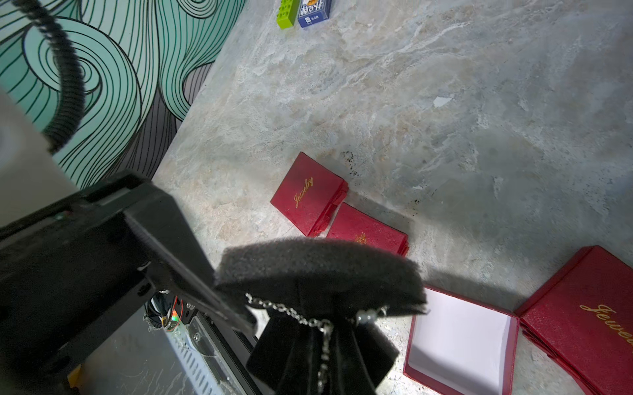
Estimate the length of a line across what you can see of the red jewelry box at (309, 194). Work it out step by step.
Real size ≈ 8.2 cm
Edges: (292, 222), (326, 169)
Size in the image = √((326 − 292)² + (222 − 169)²) = 63 px
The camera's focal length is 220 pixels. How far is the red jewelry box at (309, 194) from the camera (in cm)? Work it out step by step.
Depth = focal length × real size ÷ size in the image = 220 × 8.2 ÷ 63 = 28.6 cm
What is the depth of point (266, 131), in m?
0.414
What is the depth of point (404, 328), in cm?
24.7
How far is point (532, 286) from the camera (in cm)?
21.2
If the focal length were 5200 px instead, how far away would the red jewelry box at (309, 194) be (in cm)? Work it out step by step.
Depth = focal length × real size ÷ size in the image = 5200 × 8.2 ÷ 63 = 676.8 cm
